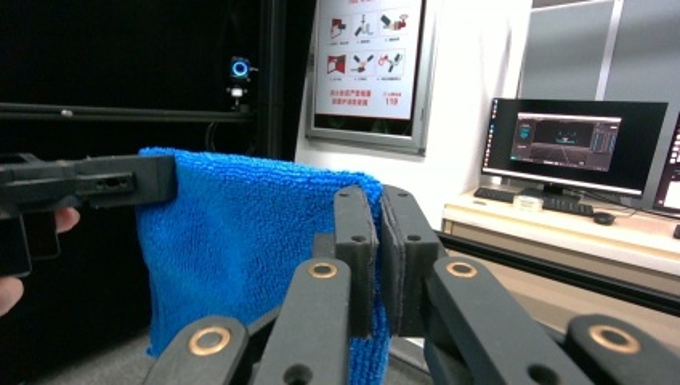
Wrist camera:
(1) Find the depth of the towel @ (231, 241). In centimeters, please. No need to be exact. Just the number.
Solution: 17
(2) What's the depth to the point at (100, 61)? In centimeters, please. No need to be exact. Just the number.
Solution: 108
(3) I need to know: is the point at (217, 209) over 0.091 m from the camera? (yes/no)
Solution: Yes
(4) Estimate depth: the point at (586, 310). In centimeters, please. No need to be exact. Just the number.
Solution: 115
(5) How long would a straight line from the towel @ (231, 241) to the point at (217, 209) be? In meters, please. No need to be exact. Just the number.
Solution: 0.02
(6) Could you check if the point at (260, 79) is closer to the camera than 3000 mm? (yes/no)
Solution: Yes
